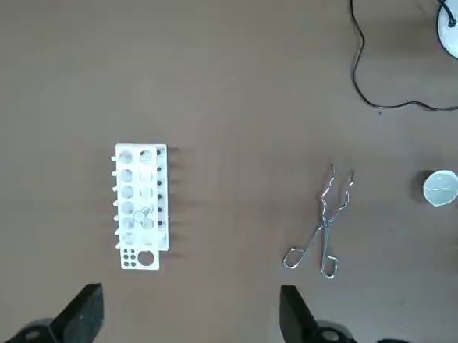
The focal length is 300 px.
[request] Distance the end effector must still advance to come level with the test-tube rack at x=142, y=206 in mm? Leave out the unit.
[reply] 370
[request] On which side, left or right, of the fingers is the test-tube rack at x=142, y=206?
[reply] left
